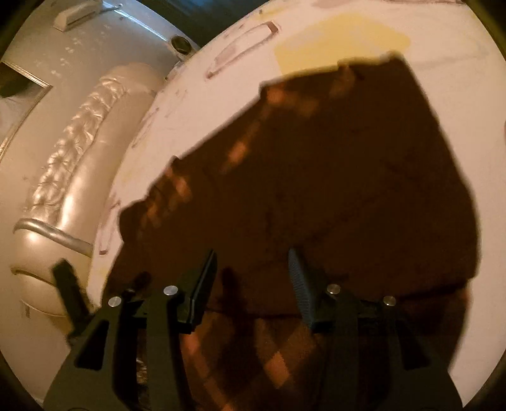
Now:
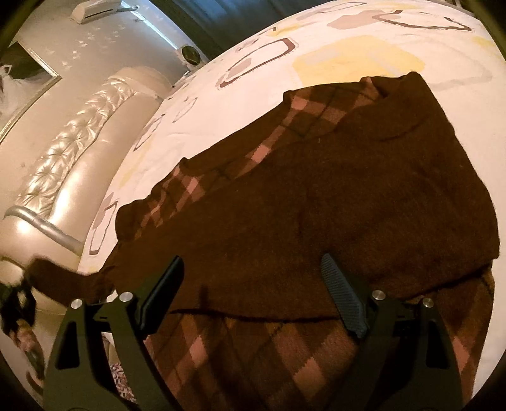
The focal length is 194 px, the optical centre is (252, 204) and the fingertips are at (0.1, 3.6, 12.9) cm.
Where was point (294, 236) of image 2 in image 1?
[263, 234]
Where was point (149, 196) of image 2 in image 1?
[146, 195]
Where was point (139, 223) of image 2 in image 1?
[139, 223]
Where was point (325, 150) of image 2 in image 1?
[296, 145]
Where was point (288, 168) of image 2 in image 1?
[260, 165]
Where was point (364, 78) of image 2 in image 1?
[341, 62]
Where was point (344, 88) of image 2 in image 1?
[320, 74]
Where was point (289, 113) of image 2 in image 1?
[265, 106]
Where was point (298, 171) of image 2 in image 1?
[269, 169]
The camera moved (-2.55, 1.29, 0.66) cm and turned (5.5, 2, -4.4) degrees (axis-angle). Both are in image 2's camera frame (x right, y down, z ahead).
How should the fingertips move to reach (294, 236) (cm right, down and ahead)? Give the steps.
In image 1: (263, 234)
Lens distortion: small
Without the rotation = (263, 234) rotated by (-5.5, -2, 4.4) degrees = (253, 254)
Disparity in x = 253 - 294 = -41 px
Pixels from centre = 253 - 252 = 1 px
Depth = (focal length * move right - pixels from centre * move ahead) / disparity = (194 * (-2.55) - 1 * 0.66) / (-41) = (-494.7 - 0.66) / (-41) = -495.36 / (-41) = 12.1 cm
Right of the camera = (x - centre x) * depth / focal length = (294 - 252) * 12.1 / 194 = 2.6 cm
Down from the camera = (y - centre y) * depth / focal length = (236 - 204) * 12.1 / 194 = 2.0 cm
From the fingertips = (right, down, depth) - fingertips = (2.6, 2.0, 12.1) - (0.1, 3.6, 12.9) = (2.5, -1.6, -0.8) cm
Would the fingertips close on that exact spot? maybe
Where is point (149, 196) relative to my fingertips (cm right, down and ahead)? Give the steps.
In image 1: (146, 195)
Lens distortion: too large to triangulate
Depth by eye ~ 30.1 cm
Right of the camera ~ -17.7 cm
Down from the camera ~ -1.4 cm
From the fingertips = (right, down, depth) - fingertips = (-17.7, -1.4, 30.1) - (0.1, 3.6, 12.9) = (-17.8, -5.0, 17.2) cm
Would the fingertips close on that exact spot? no
